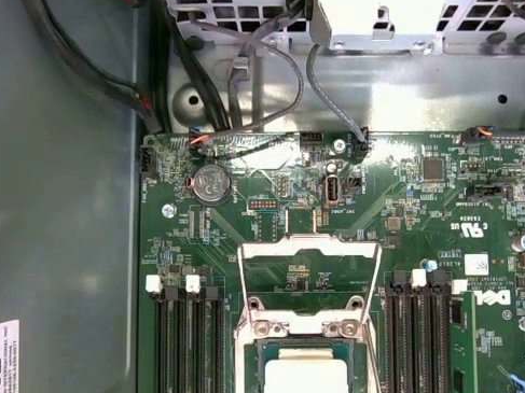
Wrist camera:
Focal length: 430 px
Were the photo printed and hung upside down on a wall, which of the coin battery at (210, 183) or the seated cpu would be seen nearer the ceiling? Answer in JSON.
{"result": "the seated cpu"}
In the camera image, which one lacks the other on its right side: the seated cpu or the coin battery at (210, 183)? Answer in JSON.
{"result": "the seated cpu"}
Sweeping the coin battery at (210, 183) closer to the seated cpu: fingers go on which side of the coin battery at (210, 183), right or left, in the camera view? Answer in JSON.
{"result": "left"}
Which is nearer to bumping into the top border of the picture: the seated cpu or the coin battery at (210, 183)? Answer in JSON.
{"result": "the coin battery"}
